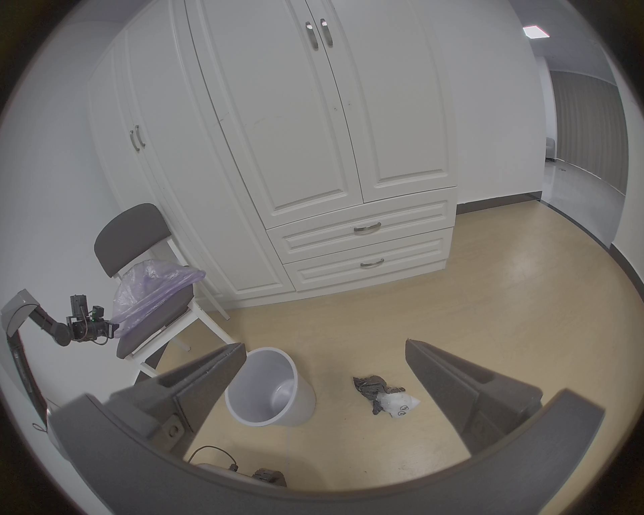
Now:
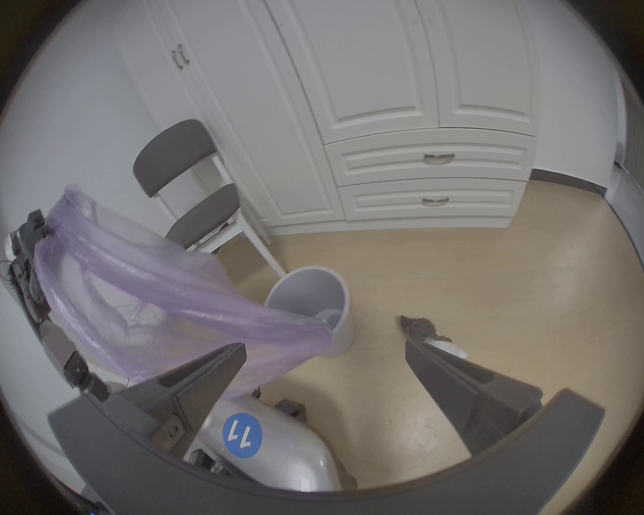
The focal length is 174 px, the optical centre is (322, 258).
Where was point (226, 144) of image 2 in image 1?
[179, 227]
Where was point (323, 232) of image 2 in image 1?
[277, 303]
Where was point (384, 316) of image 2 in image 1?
[340, 378]
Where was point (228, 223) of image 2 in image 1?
[185, 311]
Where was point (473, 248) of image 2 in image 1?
[415, 296]
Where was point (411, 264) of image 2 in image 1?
[359, 324]
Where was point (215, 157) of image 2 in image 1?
[170, 240]
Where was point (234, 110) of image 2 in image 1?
[185, 198]
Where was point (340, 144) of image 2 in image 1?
[280, 228]
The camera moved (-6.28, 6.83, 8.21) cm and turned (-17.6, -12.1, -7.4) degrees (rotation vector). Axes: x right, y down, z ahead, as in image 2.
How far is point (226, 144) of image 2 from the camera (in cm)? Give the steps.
Same point in image 1: (179, 227)
Lens distortion: too large to triangulate
Depth ≈ 61.9 cm
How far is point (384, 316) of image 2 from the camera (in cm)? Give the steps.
Same point in image 1: (340, 378)
Lens distortion: too large to triangulate
Depth ≈ 56.1 cm
